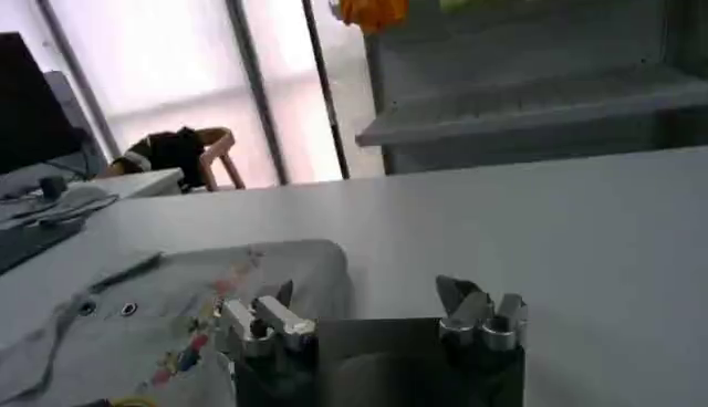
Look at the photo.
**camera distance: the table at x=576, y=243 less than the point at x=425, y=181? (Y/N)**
Y

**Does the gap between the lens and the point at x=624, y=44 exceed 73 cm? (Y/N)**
Y

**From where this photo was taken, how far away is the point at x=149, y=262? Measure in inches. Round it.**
Depth: 16 in.

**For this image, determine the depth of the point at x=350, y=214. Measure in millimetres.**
About 465 mm from the camera.

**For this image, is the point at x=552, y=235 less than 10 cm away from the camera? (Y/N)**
N

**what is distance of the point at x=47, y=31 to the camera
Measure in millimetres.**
Its depth is about 2154 mm.

